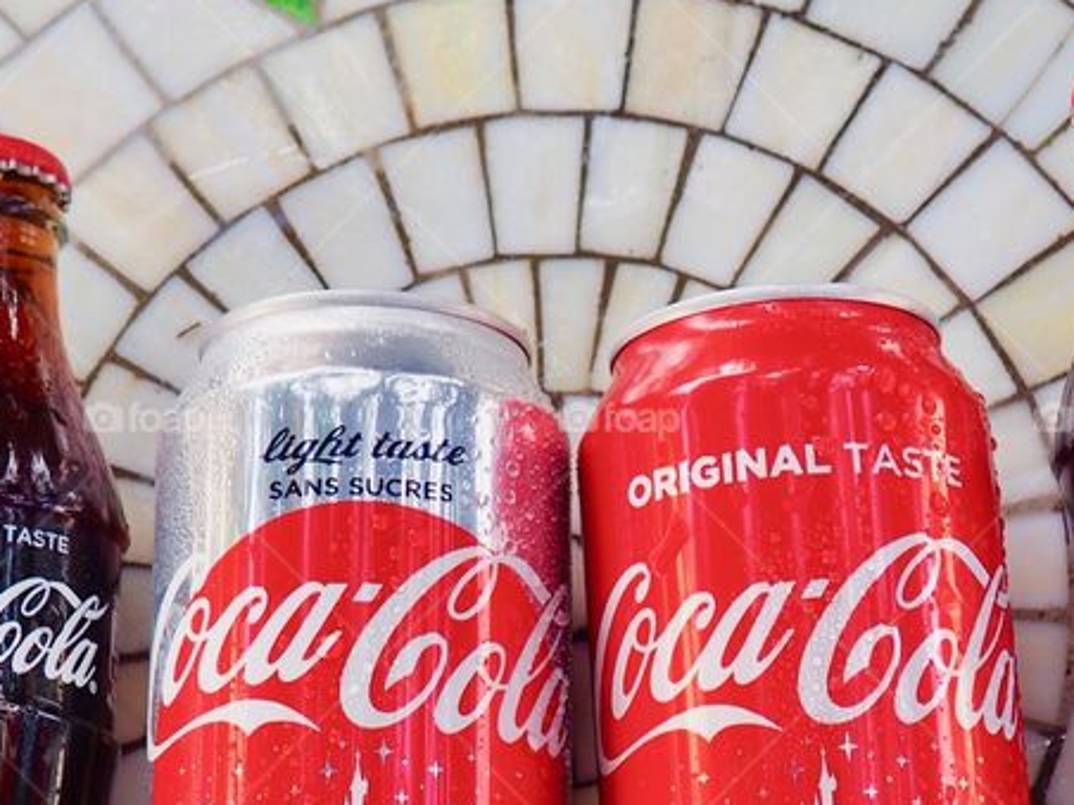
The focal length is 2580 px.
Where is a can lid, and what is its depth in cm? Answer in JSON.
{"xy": [763, 295], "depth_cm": 40.4}
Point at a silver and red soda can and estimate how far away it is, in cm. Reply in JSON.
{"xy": [809, 692], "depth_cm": 39.0}
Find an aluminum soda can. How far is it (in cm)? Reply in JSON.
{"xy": [357, 692], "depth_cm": 39.1}
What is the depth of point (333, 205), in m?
0.47
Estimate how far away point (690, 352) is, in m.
0.41
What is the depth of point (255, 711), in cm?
39.4
